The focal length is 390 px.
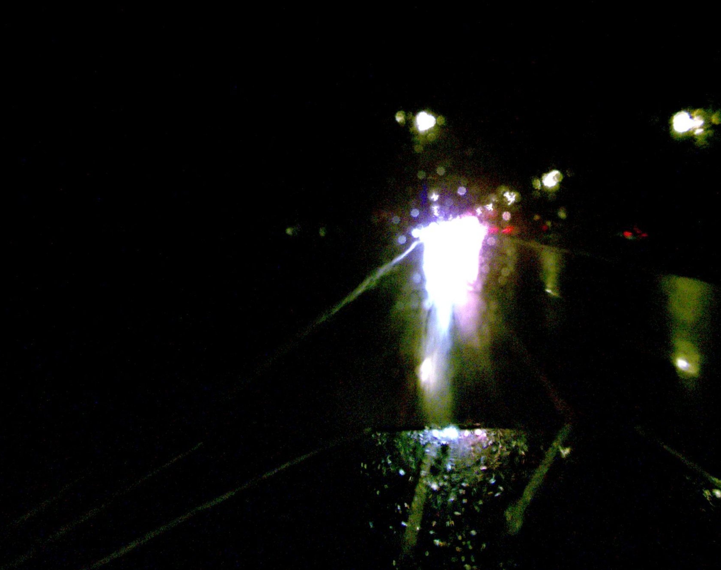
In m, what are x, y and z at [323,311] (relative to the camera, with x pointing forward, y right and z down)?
(7.68, -0.59, 0.47)

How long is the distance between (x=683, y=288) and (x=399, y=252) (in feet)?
49.5

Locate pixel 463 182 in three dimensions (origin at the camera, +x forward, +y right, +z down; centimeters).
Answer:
(4017, 1131, -1098)

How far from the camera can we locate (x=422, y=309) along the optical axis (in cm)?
806

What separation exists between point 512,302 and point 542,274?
4582mm

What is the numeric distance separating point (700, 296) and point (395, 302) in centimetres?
691

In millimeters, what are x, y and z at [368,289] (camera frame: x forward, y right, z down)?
(11026, 341, 125)

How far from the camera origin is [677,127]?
45.2 metres

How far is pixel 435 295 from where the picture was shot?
973 centimetres

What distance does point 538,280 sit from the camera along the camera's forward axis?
10.9 metres

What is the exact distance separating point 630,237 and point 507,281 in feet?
103

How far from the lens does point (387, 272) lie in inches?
564

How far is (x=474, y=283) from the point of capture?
11.3 meters

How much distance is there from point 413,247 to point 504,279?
16844 millimetres

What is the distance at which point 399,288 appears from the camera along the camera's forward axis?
10.7m

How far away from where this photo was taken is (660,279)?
9.82m

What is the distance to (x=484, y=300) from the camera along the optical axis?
8.48m

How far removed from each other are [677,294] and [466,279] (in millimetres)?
5712
